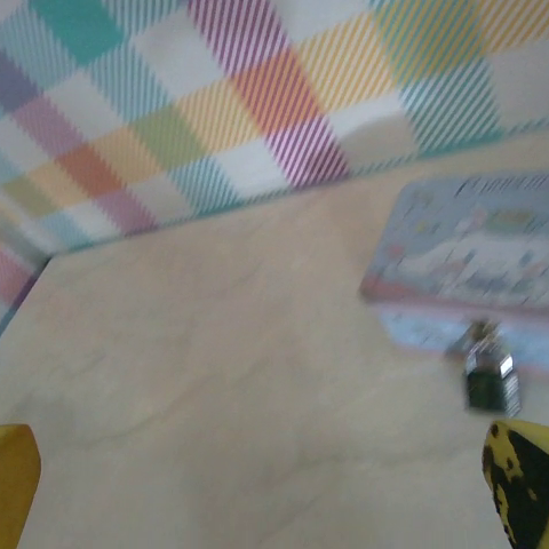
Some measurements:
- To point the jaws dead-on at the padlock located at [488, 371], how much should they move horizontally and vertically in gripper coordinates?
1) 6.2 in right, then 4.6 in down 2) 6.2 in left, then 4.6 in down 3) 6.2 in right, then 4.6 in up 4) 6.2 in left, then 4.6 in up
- 1
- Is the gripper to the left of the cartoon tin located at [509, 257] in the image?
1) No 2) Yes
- 2
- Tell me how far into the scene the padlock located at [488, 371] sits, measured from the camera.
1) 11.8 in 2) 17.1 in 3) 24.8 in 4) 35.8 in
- 1
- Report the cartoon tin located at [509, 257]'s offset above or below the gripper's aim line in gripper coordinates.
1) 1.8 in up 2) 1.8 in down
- 2
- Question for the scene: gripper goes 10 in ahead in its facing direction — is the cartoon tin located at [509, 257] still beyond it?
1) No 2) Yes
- 1
